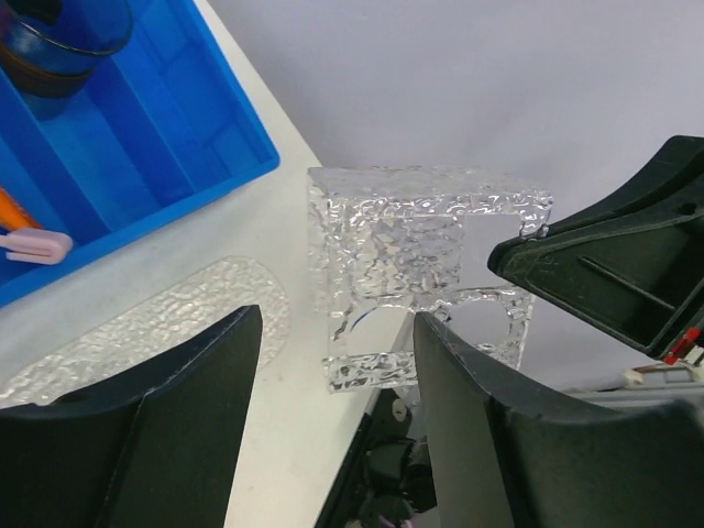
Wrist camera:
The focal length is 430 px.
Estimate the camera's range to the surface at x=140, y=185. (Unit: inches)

15.4in

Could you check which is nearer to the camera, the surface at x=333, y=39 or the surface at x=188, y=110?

the surface at x=188, y=110

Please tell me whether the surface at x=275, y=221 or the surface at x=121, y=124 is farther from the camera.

the surface at x=275, y=221

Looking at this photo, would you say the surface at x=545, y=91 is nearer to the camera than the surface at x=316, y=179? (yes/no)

no

